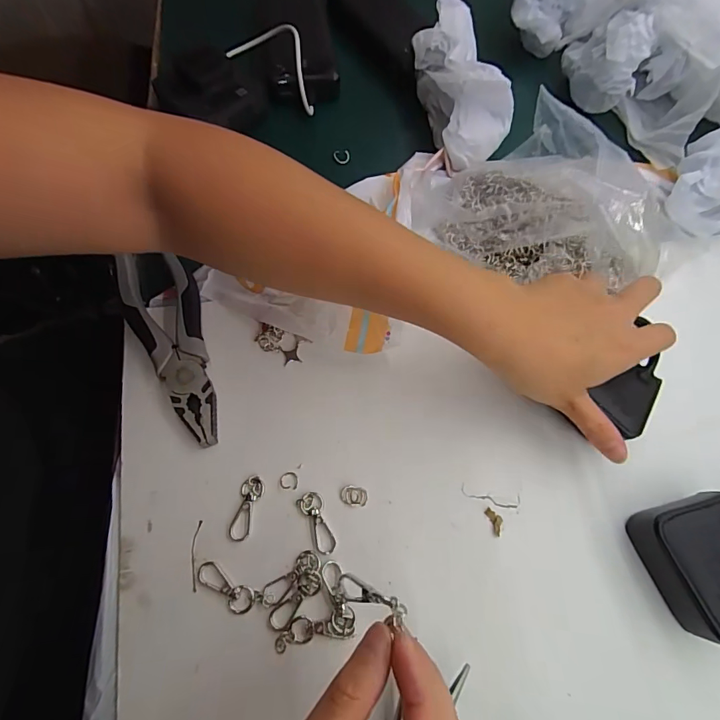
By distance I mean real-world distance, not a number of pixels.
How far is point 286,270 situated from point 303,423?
11.7 centimetres

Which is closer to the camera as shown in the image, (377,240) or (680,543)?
(377,240)

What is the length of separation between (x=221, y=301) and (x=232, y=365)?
5.7cm

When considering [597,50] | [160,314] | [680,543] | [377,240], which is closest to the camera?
[377,240]

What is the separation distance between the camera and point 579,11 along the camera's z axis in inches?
17.03

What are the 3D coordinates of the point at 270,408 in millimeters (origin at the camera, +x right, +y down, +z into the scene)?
(-67, 37, 312)

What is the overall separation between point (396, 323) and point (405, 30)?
0.322m

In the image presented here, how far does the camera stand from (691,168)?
384mm

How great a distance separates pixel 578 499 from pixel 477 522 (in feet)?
0.252

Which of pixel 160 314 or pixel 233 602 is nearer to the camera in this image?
pixel 233 602

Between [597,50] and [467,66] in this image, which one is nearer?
[467,66]

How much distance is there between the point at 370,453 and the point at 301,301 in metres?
0.125

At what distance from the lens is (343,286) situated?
249 mm

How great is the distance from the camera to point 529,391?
257mm

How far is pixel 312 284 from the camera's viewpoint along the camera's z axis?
0.842 feet

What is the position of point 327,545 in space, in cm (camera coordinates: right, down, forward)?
(-2.2, 12.2, 27.5)

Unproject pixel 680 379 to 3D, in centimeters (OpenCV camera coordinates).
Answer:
(25.5, 1.6, 33.1)

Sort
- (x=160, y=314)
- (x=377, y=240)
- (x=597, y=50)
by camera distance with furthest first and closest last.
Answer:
1. (x=597, y=50)
2. (x=160, y=314)
3. (x=377, y=240)

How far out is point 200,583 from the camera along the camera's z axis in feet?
0.859

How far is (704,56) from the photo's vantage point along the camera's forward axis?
14.15 inches

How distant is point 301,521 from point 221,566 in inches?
2.22

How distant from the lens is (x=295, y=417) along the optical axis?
1.018ft

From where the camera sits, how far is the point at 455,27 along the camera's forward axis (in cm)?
38.0
